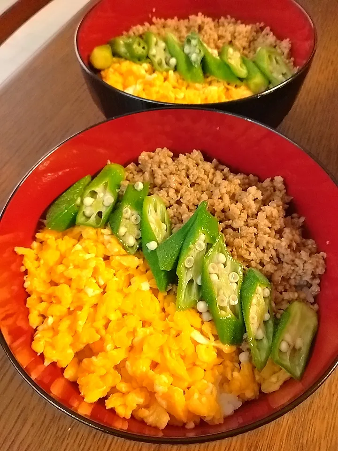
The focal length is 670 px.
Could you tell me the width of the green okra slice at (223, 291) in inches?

0.7 inches

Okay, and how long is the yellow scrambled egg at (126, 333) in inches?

4.8 inches

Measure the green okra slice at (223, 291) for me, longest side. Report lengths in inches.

2.0 inches

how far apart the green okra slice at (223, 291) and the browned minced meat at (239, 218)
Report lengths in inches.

1.6 inches

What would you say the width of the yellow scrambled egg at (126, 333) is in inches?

2.4 inches

